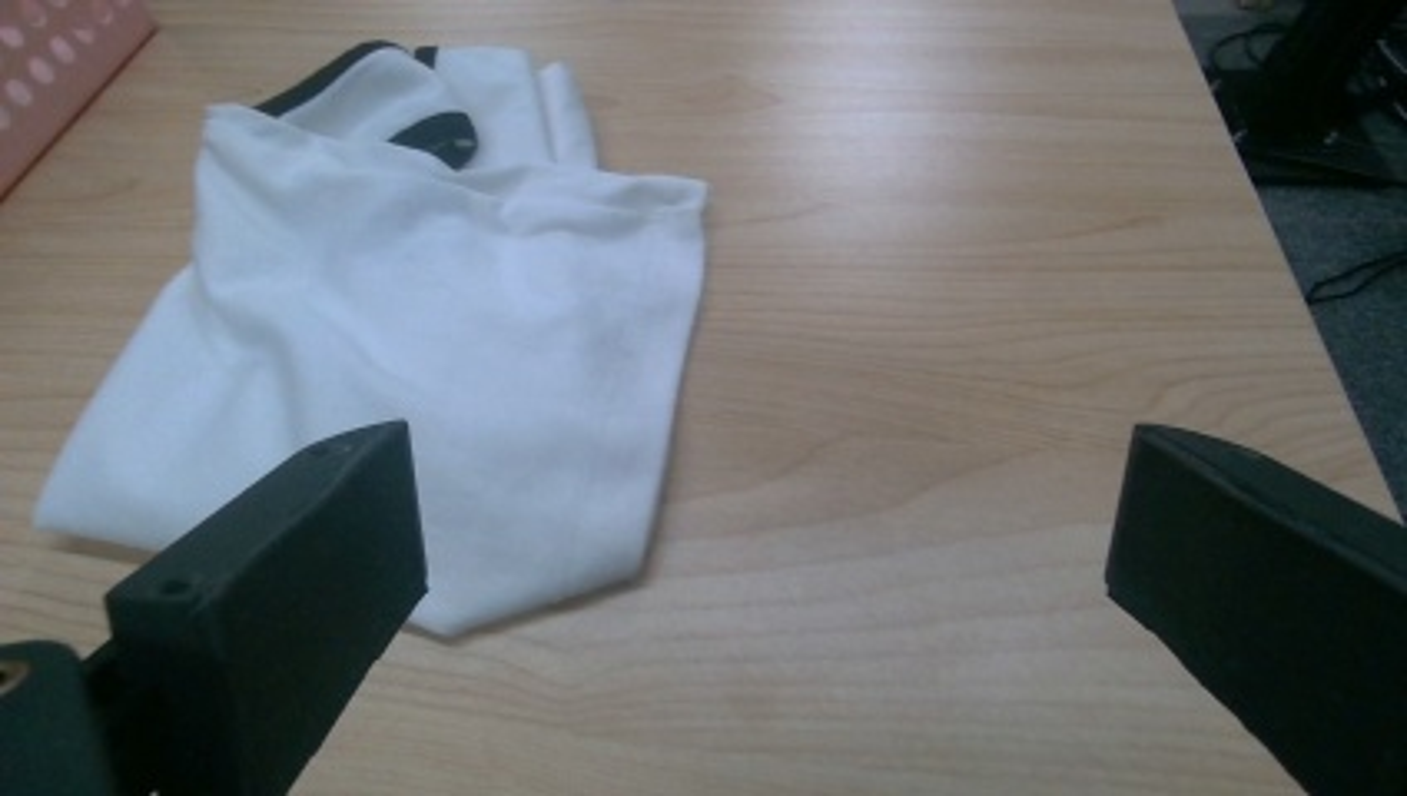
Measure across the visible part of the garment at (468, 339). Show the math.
Actual size ~ 16.0 cm
Opposite edges: (188, 265), (675, 395)
Size in the image = sqrt((675 - 188)**2 + (395 - 265)**2) = 504 px
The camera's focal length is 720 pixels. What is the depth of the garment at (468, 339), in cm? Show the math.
Depth = focal length * actual size / size in the image = 720 * 16.0 / 504 = 22.9 cm
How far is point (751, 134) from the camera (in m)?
0.28
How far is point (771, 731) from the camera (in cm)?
16.5
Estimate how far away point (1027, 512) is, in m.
0.19
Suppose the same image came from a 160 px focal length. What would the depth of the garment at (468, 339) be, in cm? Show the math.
Depth = focal length * actual size / size in the image = 160 * 16.0 / 504 = 5.1 cm
